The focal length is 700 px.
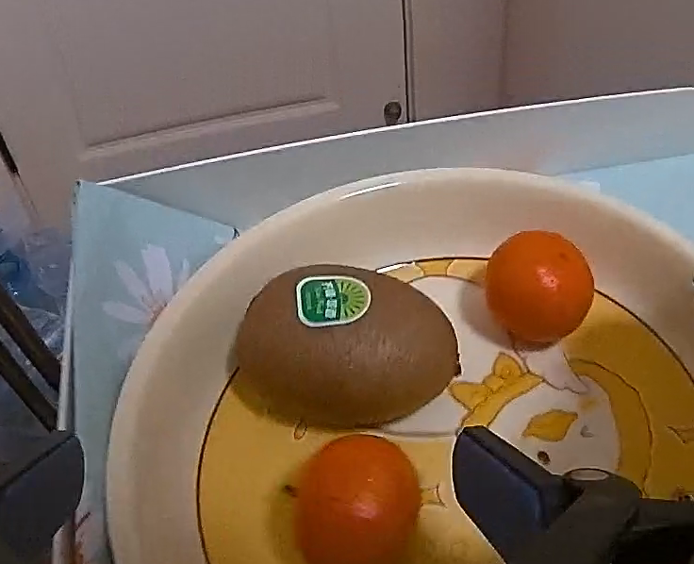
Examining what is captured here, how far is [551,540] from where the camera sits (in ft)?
0.273

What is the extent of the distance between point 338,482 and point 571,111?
0.602 feet

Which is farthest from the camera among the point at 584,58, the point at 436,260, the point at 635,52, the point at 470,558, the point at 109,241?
the point at 584,58

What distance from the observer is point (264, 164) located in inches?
10.13

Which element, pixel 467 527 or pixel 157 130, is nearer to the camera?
pixel 467 527

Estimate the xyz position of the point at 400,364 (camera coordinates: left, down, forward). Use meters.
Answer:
(-0.015, 0.023, 0.198)

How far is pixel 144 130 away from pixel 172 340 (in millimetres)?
1122

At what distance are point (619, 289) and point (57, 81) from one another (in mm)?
1122

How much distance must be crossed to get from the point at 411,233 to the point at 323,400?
0.079 metres

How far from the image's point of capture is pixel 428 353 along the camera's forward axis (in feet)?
0.667

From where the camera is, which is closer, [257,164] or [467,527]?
[467,527]

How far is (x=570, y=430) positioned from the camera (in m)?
0.211

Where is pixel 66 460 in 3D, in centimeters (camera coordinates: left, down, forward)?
(5.3, 3.4, 12.3)

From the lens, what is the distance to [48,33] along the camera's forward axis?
1.047 meters

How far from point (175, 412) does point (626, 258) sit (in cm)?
15.9

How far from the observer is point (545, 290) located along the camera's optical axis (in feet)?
0.704

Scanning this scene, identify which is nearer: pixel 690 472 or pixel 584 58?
pixel 690 472

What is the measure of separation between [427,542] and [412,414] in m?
0.043

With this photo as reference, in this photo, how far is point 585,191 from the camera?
0.783ft

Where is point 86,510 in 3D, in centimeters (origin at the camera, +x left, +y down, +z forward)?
(6.6, 5.9, 16.5)

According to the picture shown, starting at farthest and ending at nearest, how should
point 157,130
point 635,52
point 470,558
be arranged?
point 157,130, point 635,52, point 470,558

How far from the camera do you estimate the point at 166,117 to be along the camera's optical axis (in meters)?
1.234

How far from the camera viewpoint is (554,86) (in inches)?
43.72
